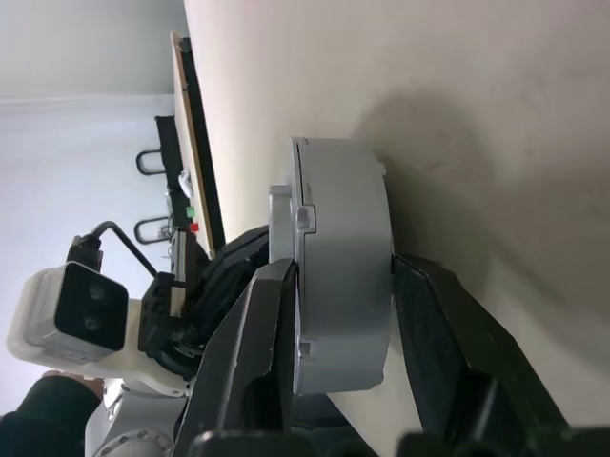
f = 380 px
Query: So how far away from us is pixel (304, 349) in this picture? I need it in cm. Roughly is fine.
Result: 10 cm.
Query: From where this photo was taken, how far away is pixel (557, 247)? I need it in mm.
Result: 77 mm.
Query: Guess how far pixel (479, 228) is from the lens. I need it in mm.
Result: 94 mm.
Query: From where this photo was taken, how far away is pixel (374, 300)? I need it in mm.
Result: 98 mm.
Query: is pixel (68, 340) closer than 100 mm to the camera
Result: No.
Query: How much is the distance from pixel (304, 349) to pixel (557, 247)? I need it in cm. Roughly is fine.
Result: 7 cm.
